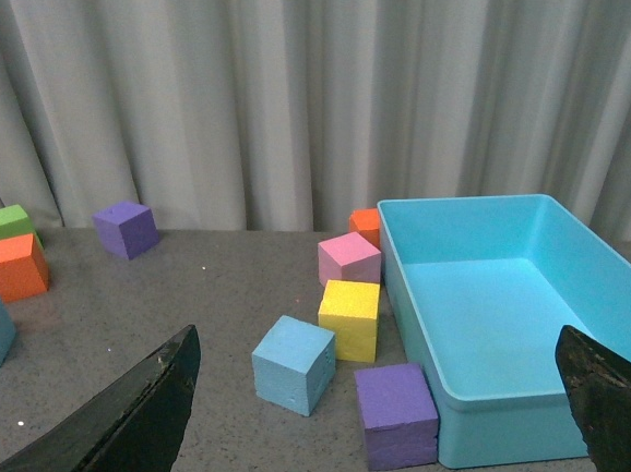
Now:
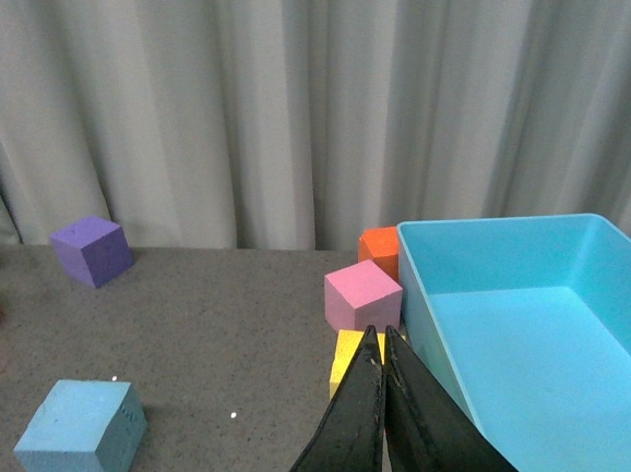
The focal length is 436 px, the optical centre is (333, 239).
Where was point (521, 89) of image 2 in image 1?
[483, 92]
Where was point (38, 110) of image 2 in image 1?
[86, 112]
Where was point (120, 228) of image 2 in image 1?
[149, 210]
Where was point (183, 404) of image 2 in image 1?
[203, 340]
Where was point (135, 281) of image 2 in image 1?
[161, 254]
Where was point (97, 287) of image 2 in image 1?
[130, 258]
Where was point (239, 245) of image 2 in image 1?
[248, 228]
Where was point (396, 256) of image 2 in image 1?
[378, 230]
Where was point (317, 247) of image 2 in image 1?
[314, 230]
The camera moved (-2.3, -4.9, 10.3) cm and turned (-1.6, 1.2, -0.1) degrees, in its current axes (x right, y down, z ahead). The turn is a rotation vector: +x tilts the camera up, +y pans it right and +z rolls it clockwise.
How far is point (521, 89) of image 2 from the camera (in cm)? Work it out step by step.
In image 1: (483, 92)
Lens distortion: small
With the camera's turn undone = (483, 92) rotated by (1.6, -1.2, 0.1) degrees = (475, 80)
Shift in x = 475 - 521 = -46 px
Pixels from centre = 475 - 333 = 142 px
Depth = (focal length * move right - pixels from centre * move ahead) / shift = (436 * (-2.3) - 142 * 10.3) / (-46) = (-1002.8 - 1462.6) / (-46) = -2465.4 / (-46) = 53.6 cm
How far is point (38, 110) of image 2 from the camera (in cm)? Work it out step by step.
In image 1: (86, 112)
Lens distortion: small
With the camera's turn undone = (86, 112) rotated by (1.6, -1.2, 0.1) degrees = (72, 97)
Shift in x = 72 - 38 = 34 px
Pixels from centre = 72 - 333 = -261 px
Depth = (focal length * move right - pixels from centre * move ahead) / shift = (436 * (-2.3) - (-261) * 10.3) / 34 = (-1002.8 - (-2688.3)) / 34 = 1685.5 / 34 = 49.6 cm
